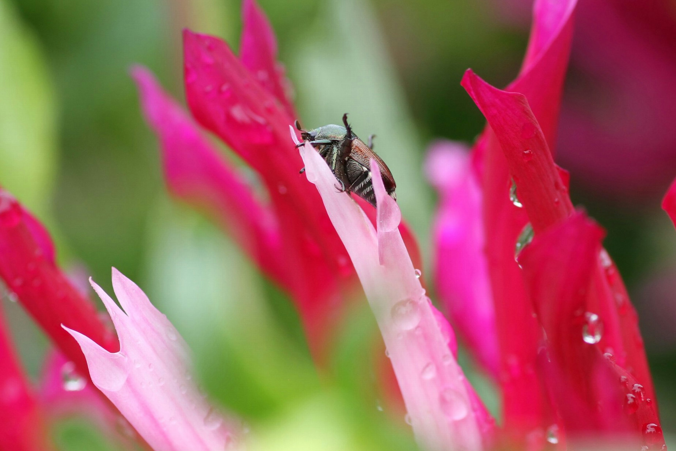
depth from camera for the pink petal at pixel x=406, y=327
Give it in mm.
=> Maybe 99 mm.
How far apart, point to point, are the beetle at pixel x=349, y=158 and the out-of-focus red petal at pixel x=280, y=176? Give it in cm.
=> Approximately 0.7 cm.
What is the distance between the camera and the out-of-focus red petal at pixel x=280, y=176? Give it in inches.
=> Maybe 4.4 in.
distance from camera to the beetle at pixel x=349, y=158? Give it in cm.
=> Looks like 11.3 cm.
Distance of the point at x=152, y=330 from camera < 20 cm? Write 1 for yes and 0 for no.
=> 1
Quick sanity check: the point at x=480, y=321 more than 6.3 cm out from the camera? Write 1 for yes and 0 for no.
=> 1
